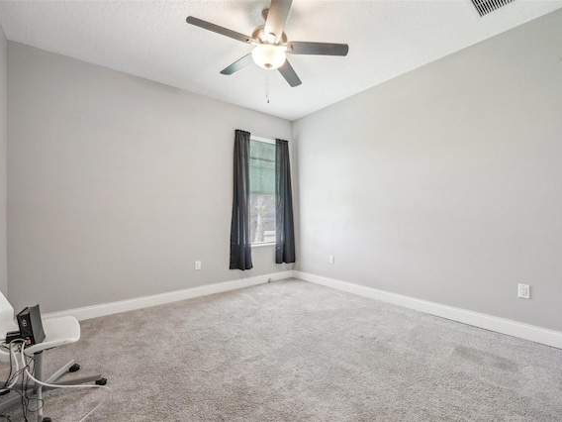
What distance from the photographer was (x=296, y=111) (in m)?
4.23

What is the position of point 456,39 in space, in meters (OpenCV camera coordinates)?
(1.65, -1.61, 2.46)

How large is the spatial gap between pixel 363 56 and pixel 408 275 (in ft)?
8.05

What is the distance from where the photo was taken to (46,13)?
2.21 metres

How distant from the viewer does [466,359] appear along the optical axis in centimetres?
196

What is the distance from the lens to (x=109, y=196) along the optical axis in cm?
298

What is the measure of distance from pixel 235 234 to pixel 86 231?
1.72 meters

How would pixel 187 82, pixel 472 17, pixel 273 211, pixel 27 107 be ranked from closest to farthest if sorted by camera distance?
pixel 472 17 < pixel 27 107 < pixel 187 82 < pixel 273 211

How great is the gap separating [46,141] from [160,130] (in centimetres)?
108

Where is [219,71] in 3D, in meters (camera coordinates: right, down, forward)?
(-0.70, -1.59, 3.07)

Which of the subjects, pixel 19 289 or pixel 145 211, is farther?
pixel 145 211

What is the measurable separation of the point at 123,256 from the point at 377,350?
2.78 metres

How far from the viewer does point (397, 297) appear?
315cm

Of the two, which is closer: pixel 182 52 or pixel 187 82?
pixel 182 52

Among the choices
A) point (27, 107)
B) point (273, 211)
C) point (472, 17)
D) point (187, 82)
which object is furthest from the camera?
point (273, 211)

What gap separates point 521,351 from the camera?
6.75 ft

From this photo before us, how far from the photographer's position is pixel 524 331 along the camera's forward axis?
225 centimetres

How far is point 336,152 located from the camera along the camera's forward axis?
12.8 feet

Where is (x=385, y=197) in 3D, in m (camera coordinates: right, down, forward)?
(1.31, -0.17, 3.30)

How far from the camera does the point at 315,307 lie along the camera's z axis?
310cm

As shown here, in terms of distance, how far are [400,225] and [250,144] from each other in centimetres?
247

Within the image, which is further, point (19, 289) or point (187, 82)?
point (187, 82)

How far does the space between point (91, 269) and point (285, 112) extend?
333cm
